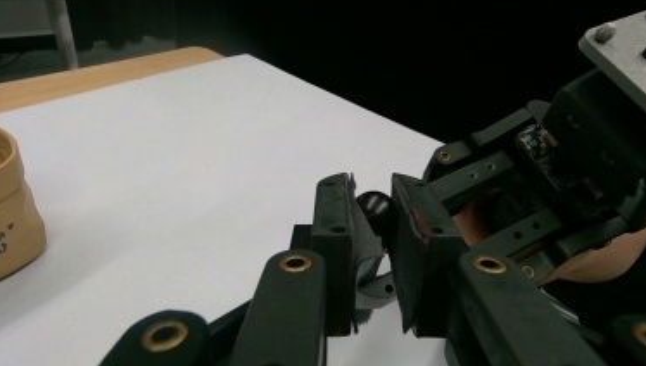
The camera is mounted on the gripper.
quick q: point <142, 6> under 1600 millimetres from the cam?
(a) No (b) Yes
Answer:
(a)
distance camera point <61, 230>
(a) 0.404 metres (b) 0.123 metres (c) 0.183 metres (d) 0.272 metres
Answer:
(d)
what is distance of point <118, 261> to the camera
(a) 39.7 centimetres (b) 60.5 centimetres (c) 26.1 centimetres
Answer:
(c)
